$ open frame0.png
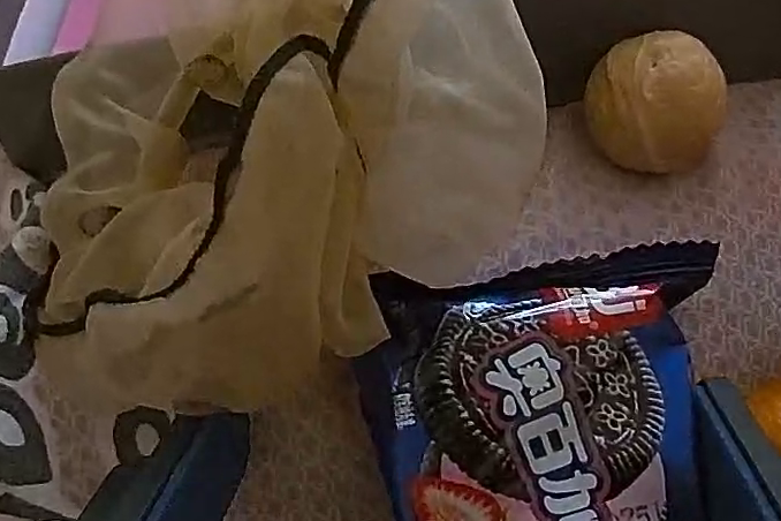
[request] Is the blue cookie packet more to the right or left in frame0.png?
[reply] Right.
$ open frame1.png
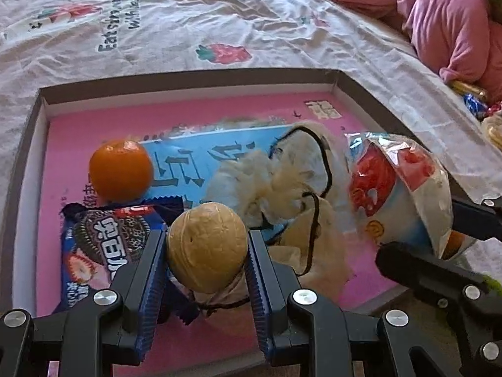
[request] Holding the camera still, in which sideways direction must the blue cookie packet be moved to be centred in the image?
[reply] Right.
